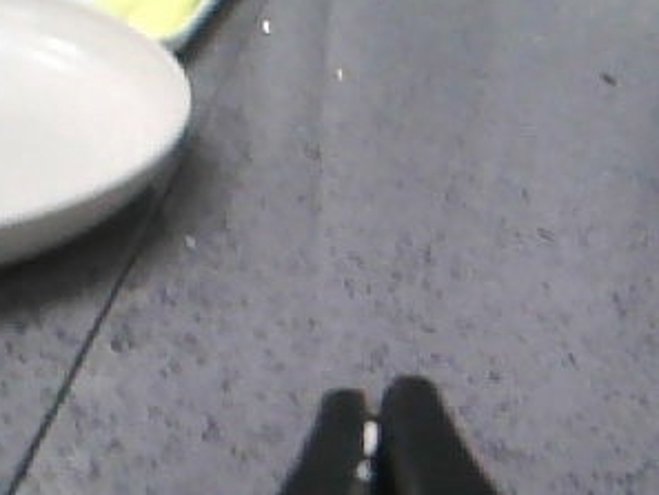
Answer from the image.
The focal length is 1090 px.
Prompt: So which is further, pixel (311, 140) or pixel (429, 271)? Reply in plain English.
Response: Pixel (311, 140) is the more distant one.

Prompt: the depth at pixel (34, 165)? Reply in plain English.
Response: Close to 0.338 metres.

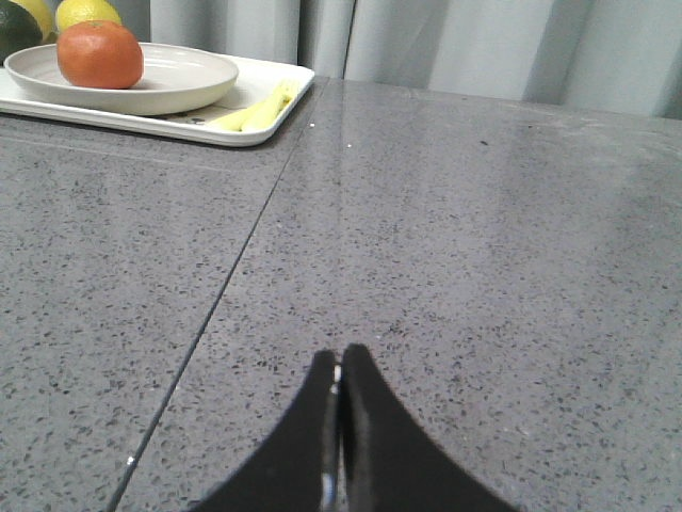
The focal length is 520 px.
Prompt: So which is further, pixel (600, 56) or pixel (257, 326)? Reply in plain English.
Response: Pixel (600, 56) is the more distant one.

Prompt: the depth at pixel (320, 163)? Reply in plain English.
Response: Close to 0.407 metres.

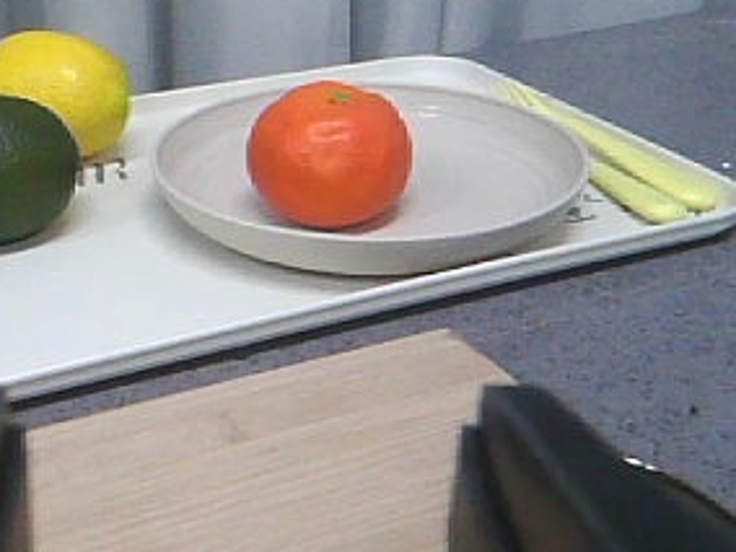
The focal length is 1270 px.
Prompt: So which is further, pixel (53, 439) or pixel (60, 312)? Reply in plain English.
Response: Pixel (60, 312) is the more distant one.

Prompt: the depth at pixel (713, 107)? Reply in plain English.
Response: Close to 0.738 metres.

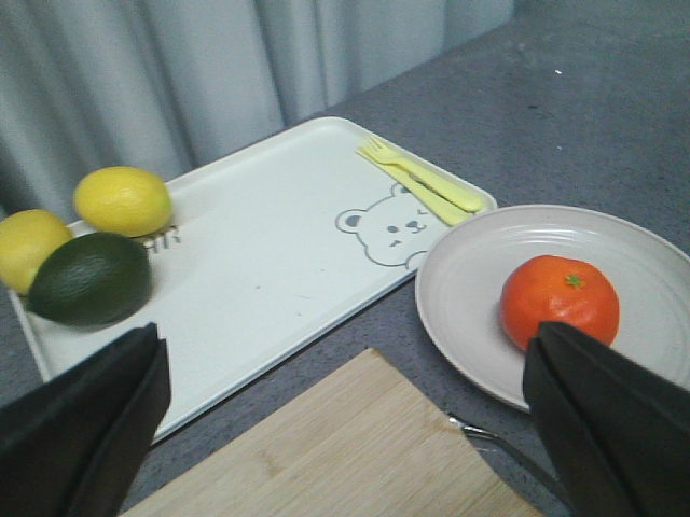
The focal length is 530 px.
Prompt: So which is further, pixel (410, 257) or pixel (436, 88)? Reply in plain English.
Response: Pixel (436, 88) is the more distant one.

Prompt: the depth at pixel (569, 453)? Reply in plain English.
Response: Close to 0.086 metres.

